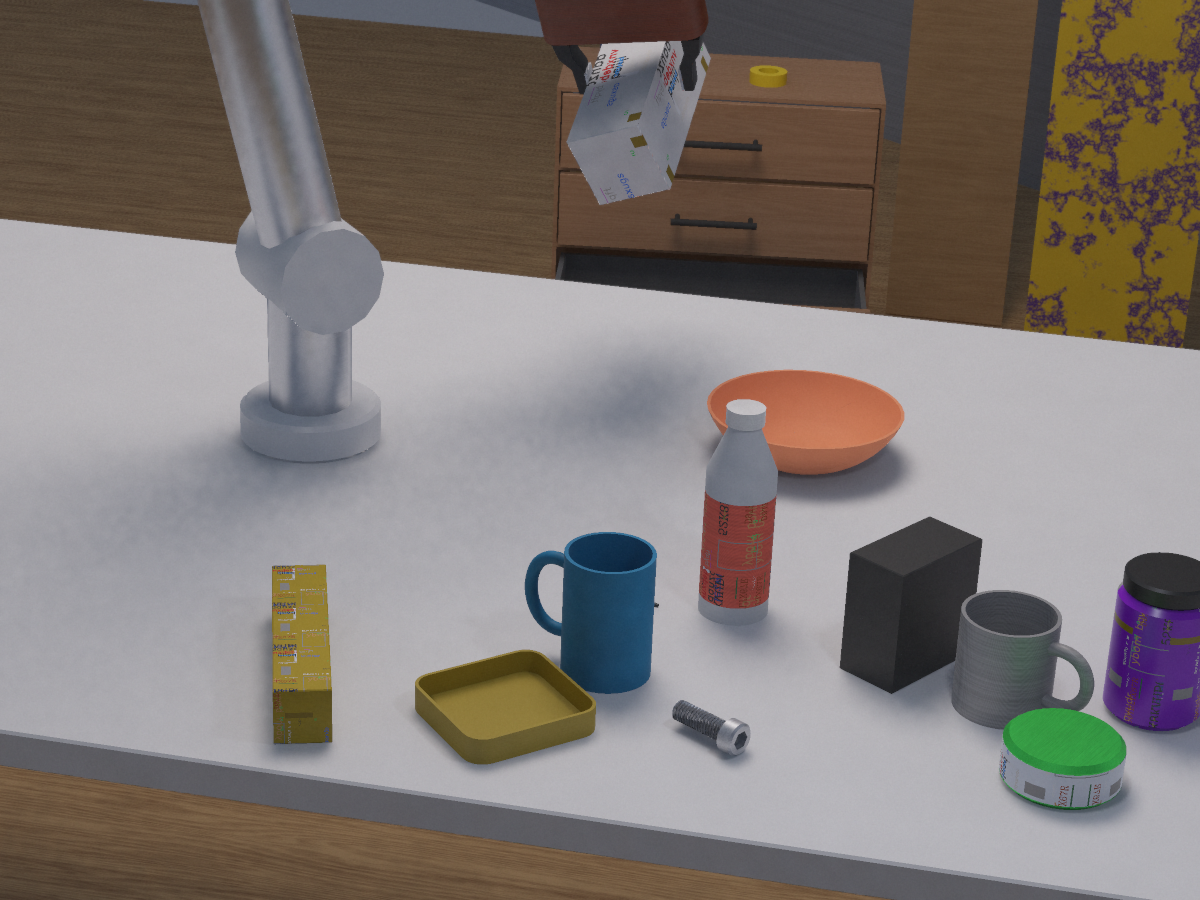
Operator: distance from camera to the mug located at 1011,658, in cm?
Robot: approximately 175 cm
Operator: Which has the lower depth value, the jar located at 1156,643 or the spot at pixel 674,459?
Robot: the jar located at 1156,643
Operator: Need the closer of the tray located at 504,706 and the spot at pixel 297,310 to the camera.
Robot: the tray located at 504,706
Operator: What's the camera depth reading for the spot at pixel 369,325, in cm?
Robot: approximately 244 cm
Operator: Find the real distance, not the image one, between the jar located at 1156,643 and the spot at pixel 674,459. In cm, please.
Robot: approximately 56 cm
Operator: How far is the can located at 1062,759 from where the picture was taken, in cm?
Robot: approximately 167 cm
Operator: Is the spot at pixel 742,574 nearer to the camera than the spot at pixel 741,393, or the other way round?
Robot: the spot at pixel 742,574
